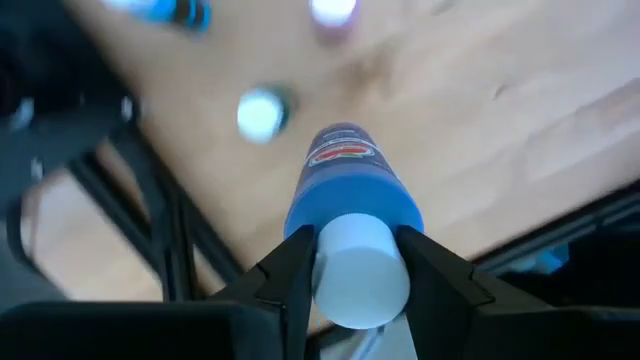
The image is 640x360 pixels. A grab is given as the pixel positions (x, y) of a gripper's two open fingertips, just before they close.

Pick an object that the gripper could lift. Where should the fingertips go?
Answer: [[249, 79], [285, 142]]

